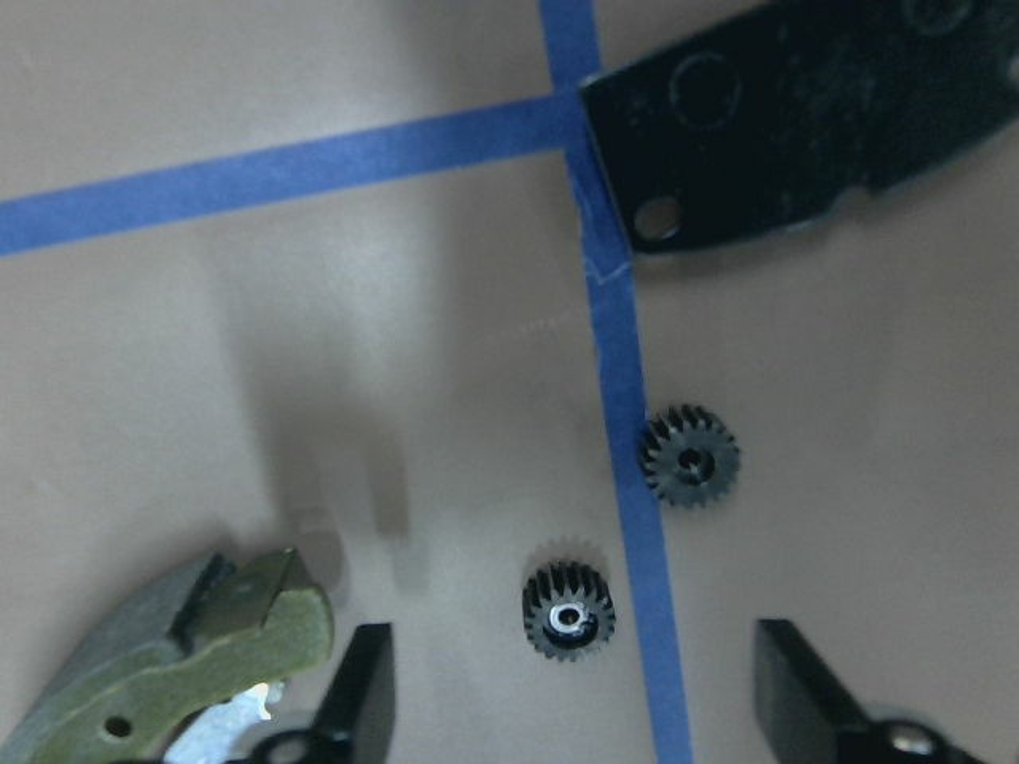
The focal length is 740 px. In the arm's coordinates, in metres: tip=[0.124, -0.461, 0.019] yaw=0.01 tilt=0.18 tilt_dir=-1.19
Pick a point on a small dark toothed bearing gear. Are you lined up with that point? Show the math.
Small dark toothed bearing gear: at (567, 600)
Where the gripper would land: (563, 612)
Gap right in the picture ≈ 0.001 m
Gap up in the picture ≈ 0.003 m
Picture right, in the arm's axes = (cos(yaw), sin(yaw)) = (cos(0.01), sin(0.01)) = (1.000, 0.010)
Picture up, in the arm's axes = (-sin(yaw), cos(yaw)) = (-0.010, 1.000)
Move = gap right × picture right + gap up × picture up = 0.001 × (1.000, 0.010) + 0.003 × (-0.010, 1.000) = (0.001, 0.003) m
Target = tip + move = (0.124, -0.461) + (0.001, 0.003) = (0.125, -0.458) m
Length of the move = √(0.001² + 0.003²) = 0.003 m
Lined up (within 0.02 m)? 0.003 < 0.02, so yes
